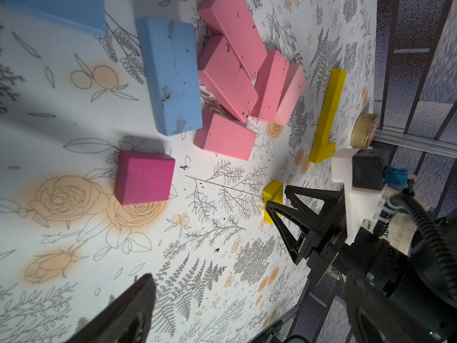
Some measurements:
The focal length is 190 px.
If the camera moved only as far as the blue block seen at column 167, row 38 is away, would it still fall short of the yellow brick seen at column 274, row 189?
yes
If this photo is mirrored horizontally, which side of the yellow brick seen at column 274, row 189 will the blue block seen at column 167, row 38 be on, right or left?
right
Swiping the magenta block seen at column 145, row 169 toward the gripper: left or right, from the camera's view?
right
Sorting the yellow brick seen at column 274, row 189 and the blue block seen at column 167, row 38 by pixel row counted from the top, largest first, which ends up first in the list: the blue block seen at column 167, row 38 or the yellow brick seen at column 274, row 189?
the yellow brick
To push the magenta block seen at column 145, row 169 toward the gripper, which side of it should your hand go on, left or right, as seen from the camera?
left
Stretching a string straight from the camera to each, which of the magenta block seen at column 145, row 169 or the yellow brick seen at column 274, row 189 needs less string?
the magenta block
